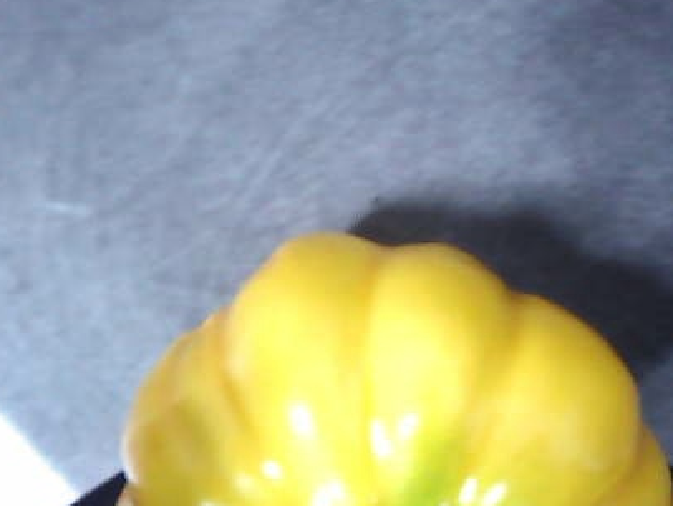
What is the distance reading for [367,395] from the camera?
8.4 centimetres

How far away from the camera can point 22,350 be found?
15.4 centimetres

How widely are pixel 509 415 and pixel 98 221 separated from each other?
0.093 metres

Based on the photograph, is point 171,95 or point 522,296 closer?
point 522,296

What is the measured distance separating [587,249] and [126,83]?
87 mm

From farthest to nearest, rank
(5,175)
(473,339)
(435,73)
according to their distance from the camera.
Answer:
(5,175) → (435,73) → (473,339)

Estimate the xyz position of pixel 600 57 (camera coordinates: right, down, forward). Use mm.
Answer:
(43, -32, 122)

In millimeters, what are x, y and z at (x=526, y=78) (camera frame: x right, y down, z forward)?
(32, -29, 125)

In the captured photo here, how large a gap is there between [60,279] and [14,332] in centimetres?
1.6

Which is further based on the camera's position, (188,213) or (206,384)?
(188,213)

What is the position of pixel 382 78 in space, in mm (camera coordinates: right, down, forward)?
(8, -30, 130)

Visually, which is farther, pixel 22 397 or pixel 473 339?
pixel 22 397

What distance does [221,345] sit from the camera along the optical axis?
0.315 feet

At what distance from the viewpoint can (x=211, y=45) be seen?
0.444 feet

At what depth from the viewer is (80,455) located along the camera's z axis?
156mm

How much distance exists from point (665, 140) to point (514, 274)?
0.109 ft

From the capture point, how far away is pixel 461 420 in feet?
0.271

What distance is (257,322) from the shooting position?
0.302 ft

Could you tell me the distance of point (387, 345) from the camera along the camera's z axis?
86 mm

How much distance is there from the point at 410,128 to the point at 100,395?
0.081 meters

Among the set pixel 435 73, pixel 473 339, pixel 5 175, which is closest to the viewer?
pixel 473 339

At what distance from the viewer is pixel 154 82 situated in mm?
139

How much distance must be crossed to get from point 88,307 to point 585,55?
4.03 inches
